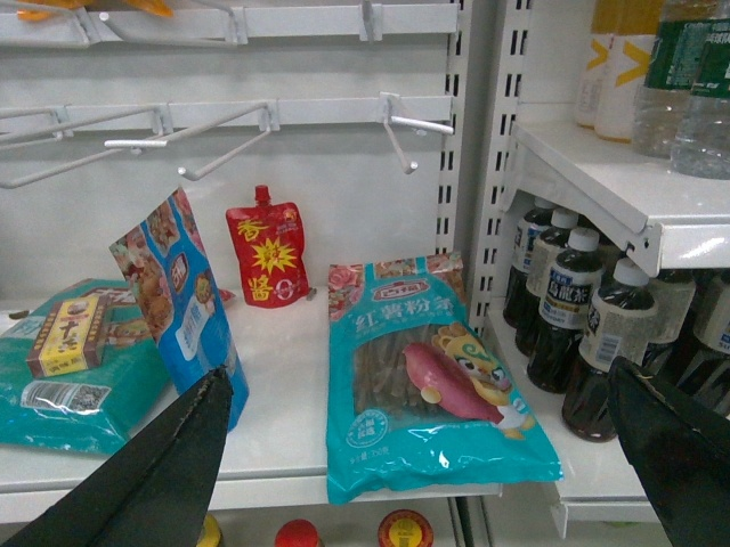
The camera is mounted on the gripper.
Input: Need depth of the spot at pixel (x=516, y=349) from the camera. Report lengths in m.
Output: 0.664 m
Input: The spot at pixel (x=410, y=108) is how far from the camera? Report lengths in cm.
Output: 57.6 cm
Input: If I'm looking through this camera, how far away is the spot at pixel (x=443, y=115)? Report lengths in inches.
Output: 22.9 in
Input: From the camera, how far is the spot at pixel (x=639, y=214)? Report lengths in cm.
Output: 31.5 cm
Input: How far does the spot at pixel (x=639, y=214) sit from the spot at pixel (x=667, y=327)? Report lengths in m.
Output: 0.247 m
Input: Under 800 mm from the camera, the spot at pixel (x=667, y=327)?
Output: yep
